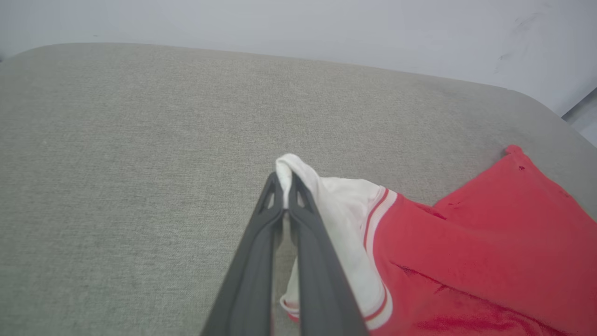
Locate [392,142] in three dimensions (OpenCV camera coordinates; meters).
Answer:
(0.122, -0.023, 0.290)

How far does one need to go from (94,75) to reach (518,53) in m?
1.046

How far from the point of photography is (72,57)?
0.336m

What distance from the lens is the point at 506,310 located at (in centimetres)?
17.8

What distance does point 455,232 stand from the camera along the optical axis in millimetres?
210

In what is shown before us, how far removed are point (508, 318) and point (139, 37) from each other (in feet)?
2.602

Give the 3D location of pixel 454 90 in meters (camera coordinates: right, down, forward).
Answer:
(0.308, -0.136, 0.438)

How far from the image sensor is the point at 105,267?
159 millimetres

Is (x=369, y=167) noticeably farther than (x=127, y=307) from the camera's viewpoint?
Yes

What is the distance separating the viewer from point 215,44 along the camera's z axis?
1.869 ft

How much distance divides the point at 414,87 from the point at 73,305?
50.9cm

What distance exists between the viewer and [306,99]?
325 mm

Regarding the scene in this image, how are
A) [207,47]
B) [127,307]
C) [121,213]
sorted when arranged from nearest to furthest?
[127,307]
[121,213]
[207,47]

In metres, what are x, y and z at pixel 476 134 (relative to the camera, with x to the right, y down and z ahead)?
(0.271, -0.039, 0.336)

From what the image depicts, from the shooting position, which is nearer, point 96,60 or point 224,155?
point 224,155

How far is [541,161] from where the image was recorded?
32.5cm

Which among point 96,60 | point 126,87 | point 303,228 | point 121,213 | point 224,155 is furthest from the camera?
point 96,60

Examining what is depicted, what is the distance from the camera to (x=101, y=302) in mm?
147

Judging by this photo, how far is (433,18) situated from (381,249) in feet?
2.112

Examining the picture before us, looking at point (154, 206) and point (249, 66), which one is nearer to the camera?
point (154, 206)

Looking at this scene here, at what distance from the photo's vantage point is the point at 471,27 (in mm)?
594

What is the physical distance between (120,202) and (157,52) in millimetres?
298

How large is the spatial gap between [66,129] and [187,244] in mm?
193
